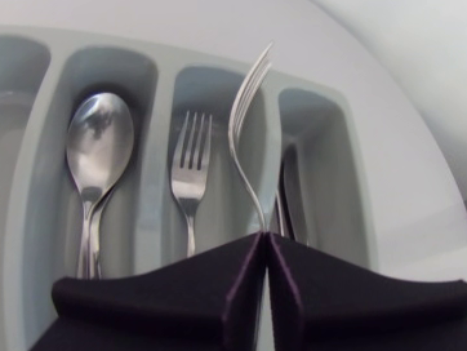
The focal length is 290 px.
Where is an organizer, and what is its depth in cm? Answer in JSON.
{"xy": [29, 88], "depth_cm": 14.4}
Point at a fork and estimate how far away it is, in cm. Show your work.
Location: (192, 151)
Edge pixels: (172, 181), (205, 186)
Apparent size = √((205 - 172)² + (186 - 181)²) = 33 px
Real size ≈ 2.1 cm
Depth = focal length × real size / apparent size = 290 × 2.1 / 33 = 18.5 cm
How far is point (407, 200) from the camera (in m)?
0.29
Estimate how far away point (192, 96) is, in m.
0.18
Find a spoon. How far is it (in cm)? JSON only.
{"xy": [101, 129], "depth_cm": 15.6}
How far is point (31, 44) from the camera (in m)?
0.12
